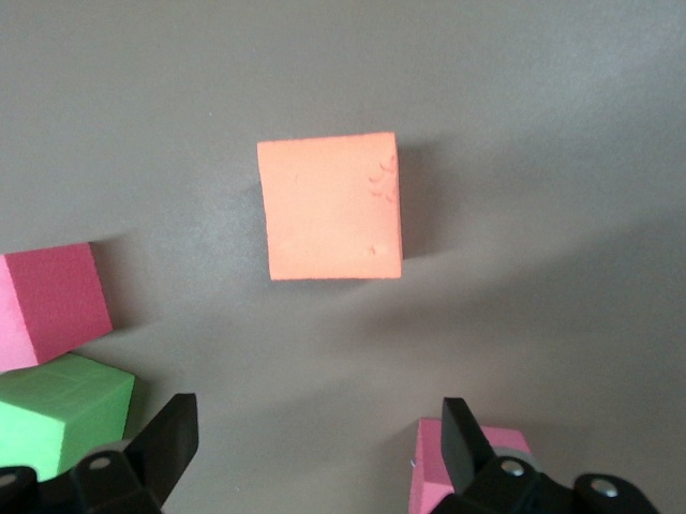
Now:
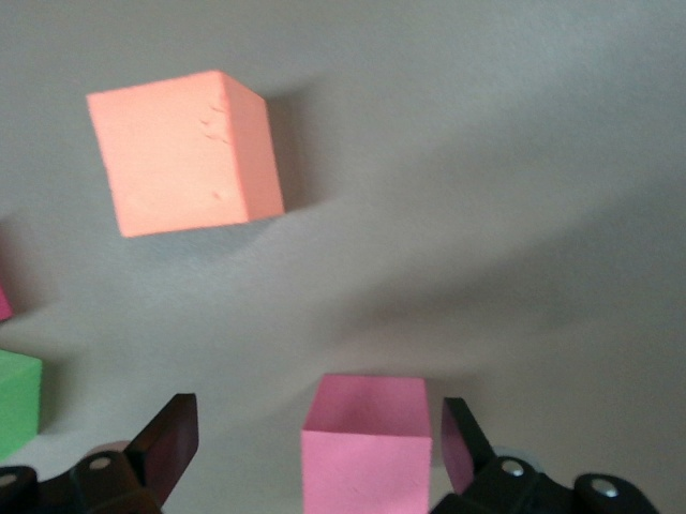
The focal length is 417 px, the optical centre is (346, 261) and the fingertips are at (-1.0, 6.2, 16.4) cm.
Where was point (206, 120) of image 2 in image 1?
[374, 178]
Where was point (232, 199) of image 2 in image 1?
[388, 255]
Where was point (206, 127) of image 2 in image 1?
[372, 185]
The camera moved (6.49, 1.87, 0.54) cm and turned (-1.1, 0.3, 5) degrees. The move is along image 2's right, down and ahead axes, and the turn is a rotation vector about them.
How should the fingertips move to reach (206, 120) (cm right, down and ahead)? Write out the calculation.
Same point in image 1: (374, 178)
Lens distortion: small
Without the rotation = (374, 178) rotated by (1.1, -0.3, -5) degrees = (364, 168)
Shift in x = 364 - 206 = 158 px
Pixels from centre = 364 - 346 = 18 px
Depth = (focal length * move right - pixels from centre * move ahead) / shift = (417 * 6.49 - 18 * 0.54) / 158 = (2706.33 - 9.72) / 158 = 2696.61 / 158 = 17.1 cm
Right of the camera = (x - centre x) * depth / focal length = (206 - 346) * 17.1 / 417 = -5.7 cm
Down from the camera = (y - centre y) * depth / focal length = (120 - 261) * 17.1 / 417 = -5.8 cm
From the fingertips = (right, down, depth) - fingertips = (-5.7, -5.8, 17.1) - (-1.0, 6.2, 16.4) = (-4.7, -12.0, 0.7) cm
Is that point where the fingertips would close? no
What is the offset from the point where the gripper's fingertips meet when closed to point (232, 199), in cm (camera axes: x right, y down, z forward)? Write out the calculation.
Same point in image 1: (388, 255)
Lens distortion: small
Without the rotation = (388, 255) rotated by (1.1, -0.3, -5) degrees = (385, 243)
Shift in x = 385 - 232 = 153 px
Pixels from centre = 385 - 346 = 39 px
Depth = (focal length * move right - pixels from centre * move ahead) / shift = (417 * 6.49 - 39 * 0.54) / 153 = (2706.33 - 21.06) / 153 = 2685.27 / 153 = 17.6 cm
Right of the camera = (x - centre x) * depth / focal length = (232 - 346) * 17.6 / 417 = -4.8 cm
Down from the camera = (y - centre y) * depth / focal length = (199 - 261) * 17.6 / 417 = -2.6 cm
From the fingertips = (right, down, depth) - fingertips = (-4.8, -2.6, 17.6) - (-1.0, 6.2, 16.4) = (-3.8, -8.8, 1.2) cm
Is that point where the fingertips would close? no
